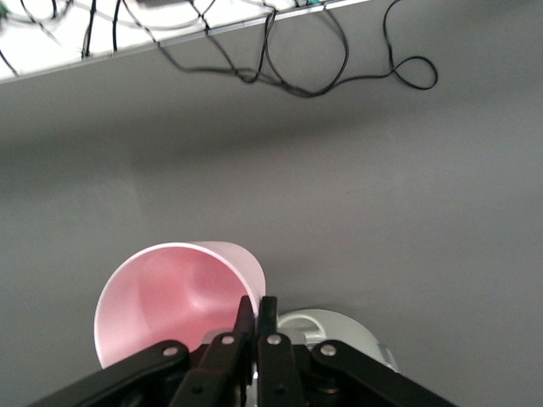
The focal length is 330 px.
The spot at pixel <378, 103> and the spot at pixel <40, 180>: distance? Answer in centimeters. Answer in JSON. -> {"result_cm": 57.3}
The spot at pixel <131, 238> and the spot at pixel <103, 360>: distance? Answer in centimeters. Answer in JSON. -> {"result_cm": 43.6}
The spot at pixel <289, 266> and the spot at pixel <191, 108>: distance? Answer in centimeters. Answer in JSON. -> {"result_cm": 30.6}
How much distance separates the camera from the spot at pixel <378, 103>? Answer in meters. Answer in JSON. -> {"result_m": 0.528}
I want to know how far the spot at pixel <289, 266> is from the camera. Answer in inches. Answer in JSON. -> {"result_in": 21.4}
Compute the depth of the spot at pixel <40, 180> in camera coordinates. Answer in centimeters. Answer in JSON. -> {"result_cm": 54.4}
